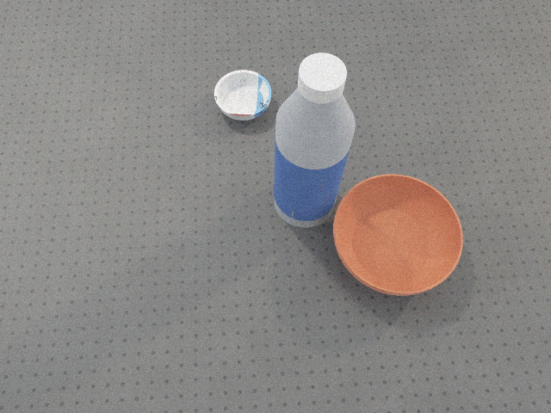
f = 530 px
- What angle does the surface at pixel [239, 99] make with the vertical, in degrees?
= 90
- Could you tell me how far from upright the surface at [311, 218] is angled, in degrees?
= 0
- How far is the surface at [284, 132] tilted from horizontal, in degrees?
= 67
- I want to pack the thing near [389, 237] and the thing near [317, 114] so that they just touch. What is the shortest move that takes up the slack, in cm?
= 0.6
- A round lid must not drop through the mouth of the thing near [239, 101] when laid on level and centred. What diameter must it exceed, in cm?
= 5.1
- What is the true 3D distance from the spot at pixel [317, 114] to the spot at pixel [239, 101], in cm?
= 20.8
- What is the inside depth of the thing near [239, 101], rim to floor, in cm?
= 1.4
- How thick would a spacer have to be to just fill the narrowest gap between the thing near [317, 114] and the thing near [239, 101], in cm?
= 6.7
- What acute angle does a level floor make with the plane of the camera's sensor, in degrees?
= 25
